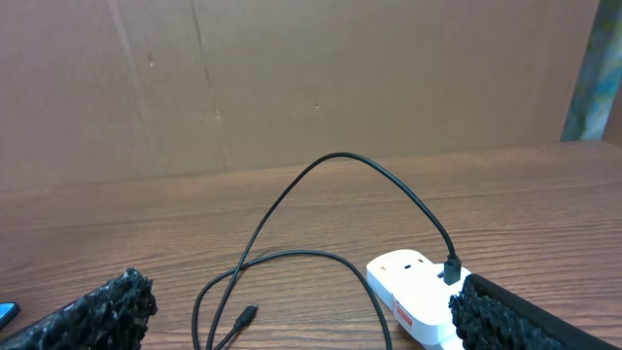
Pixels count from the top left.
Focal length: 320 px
Question: From the jaws, how far left or right is the white adapter located at [404, 276]? In centimeters, please. Answer in JSON. Use signs: + is right.
Answer: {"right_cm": 8.7}

Question: Along the approach vector, what's the offset from the TCP to the white adapter located at [404, 276]? In centimeters, please. Answer in JSON.
Answer: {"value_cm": 15.1}

